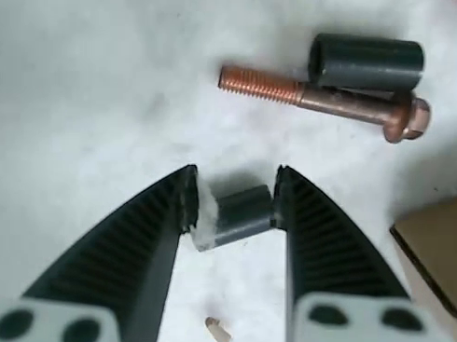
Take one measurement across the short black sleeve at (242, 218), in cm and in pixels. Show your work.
Physical span ≈ 1.7 cm
Edges: (234, 193), (248, 236)
Span in pixels = √((248 − 234)² + (236 − 193)²) = 45 px
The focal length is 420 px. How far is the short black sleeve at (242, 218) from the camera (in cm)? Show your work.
Distance from the camera = focal length × physical span / span in pixels = 420 × 1.7 / 45 = 15.9 cm
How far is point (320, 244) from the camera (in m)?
0.098
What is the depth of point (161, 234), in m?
0.106
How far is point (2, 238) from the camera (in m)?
0.165
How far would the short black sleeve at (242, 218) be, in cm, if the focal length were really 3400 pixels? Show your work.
Distance from the camera = focal length × physical span / span in pixels = 3400 × 1.7 / 45 = 128.4 cm
